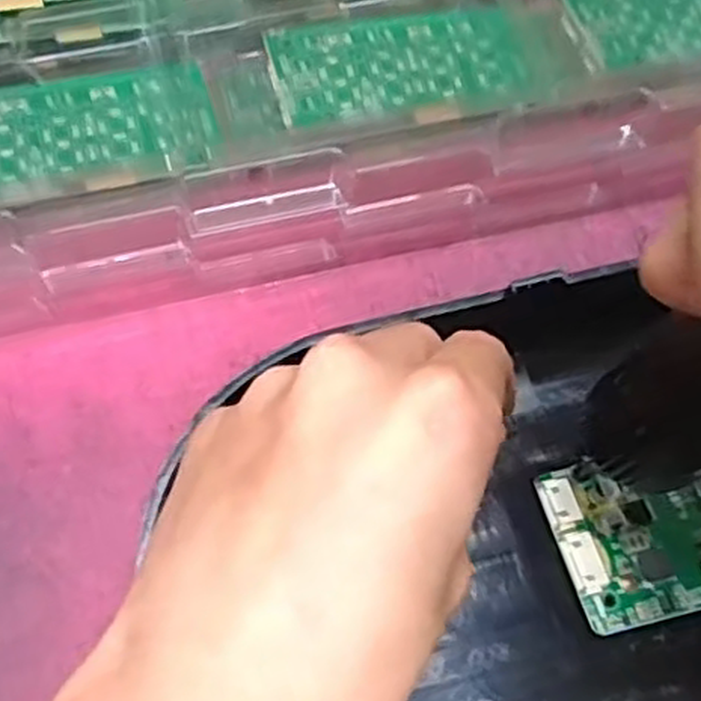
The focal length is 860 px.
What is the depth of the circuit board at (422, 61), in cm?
30.5
